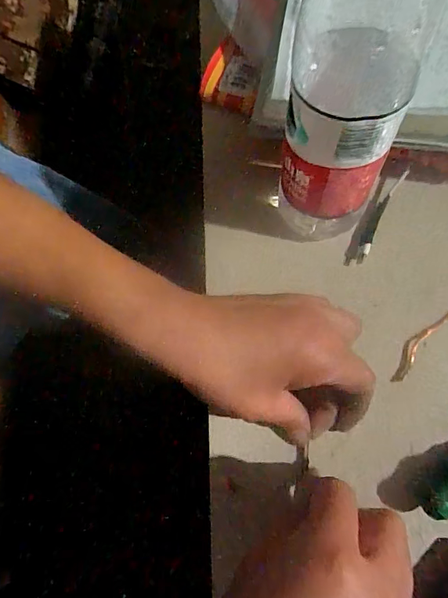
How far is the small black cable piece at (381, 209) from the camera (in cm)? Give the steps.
Edges: (407, 168), (359, 263)
Actual size ≈ 8.1 cm
Apparent size = sqrt((407 - 359)^2 + (263 - 168)^2) = 106 px
Focal length ≈ 410 px
Distance = focal length * actual size / apparent size = 410 * 8.1 / 106 = 31.3 cm
